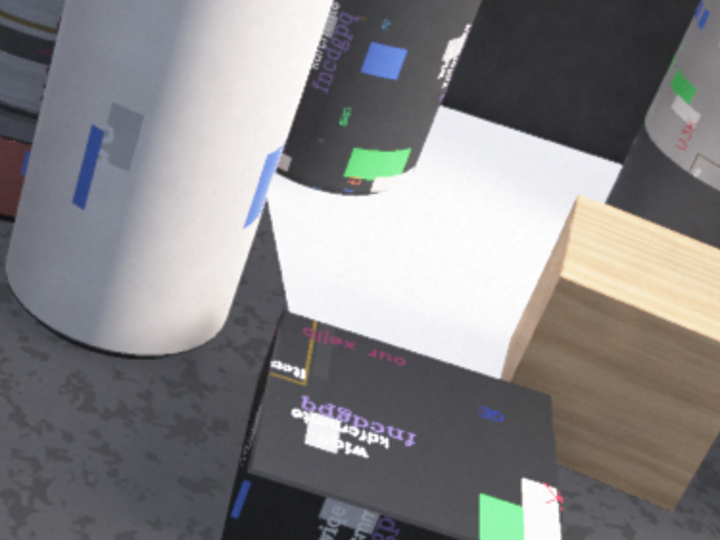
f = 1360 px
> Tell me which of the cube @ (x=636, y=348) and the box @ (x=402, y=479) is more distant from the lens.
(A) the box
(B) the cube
(B)
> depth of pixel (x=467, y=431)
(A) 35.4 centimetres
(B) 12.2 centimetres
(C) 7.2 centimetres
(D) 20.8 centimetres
(A)
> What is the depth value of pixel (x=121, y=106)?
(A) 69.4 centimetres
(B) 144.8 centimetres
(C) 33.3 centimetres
(C)
